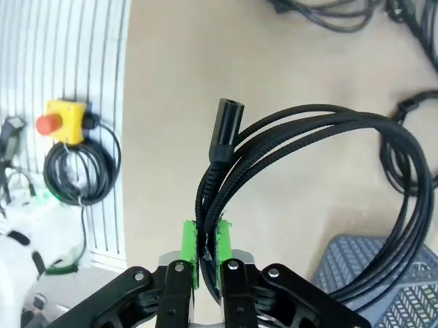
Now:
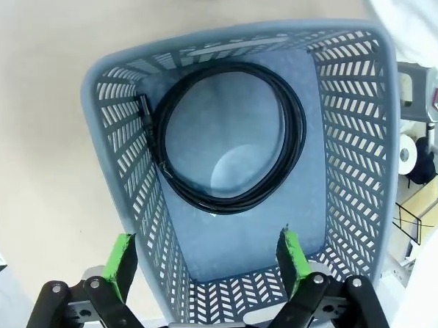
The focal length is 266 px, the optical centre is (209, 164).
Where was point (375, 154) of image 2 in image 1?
[425, 320]
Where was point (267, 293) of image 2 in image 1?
out of view
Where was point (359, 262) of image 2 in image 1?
out of view
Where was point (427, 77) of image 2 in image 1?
out of view
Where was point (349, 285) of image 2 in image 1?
on the gripper
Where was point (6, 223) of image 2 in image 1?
hidden
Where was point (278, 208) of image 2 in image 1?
hidden
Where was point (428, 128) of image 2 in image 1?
out of view
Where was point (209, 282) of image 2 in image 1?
out of view
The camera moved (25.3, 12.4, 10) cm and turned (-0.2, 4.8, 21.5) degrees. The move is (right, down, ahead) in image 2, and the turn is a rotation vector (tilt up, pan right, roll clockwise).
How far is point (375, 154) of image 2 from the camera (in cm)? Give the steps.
Same point in image 1: (425, 320)
Lens distortion: too large to triangulate
Depth by eye ~ 20.8 cm
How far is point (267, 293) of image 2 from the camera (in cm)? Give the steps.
Same point in image 1: out of view, so can't triangulate
Depth by eye ~ 31.0 cm
